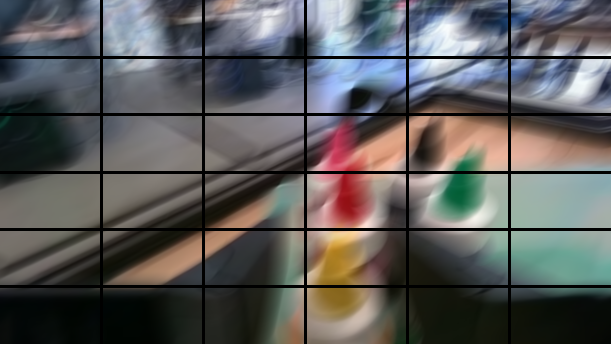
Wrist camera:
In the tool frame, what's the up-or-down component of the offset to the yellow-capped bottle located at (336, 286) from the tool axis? 0.3 centimeters down
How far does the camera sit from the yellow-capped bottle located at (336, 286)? around 8.5 centimeters
